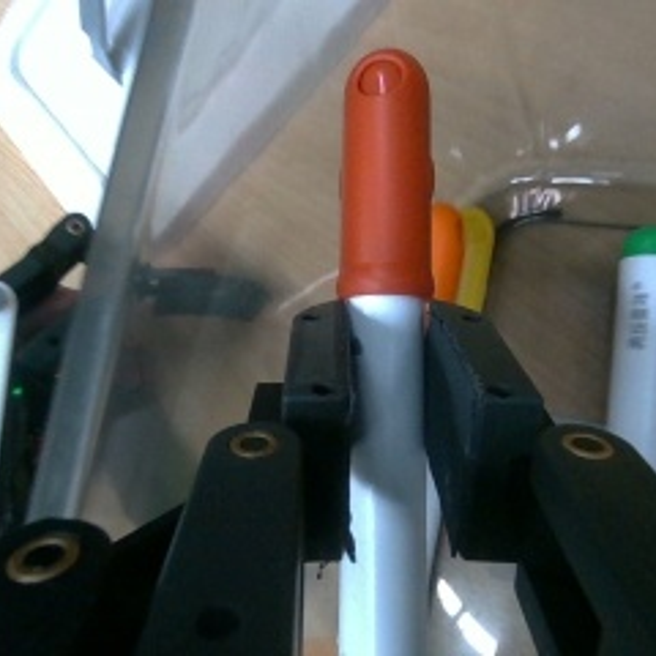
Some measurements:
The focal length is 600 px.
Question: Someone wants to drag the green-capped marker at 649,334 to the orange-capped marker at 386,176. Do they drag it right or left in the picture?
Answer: left

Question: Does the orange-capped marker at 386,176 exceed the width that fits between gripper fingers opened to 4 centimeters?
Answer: no

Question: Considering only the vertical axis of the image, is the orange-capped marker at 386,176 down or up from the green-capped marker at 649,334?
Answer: up

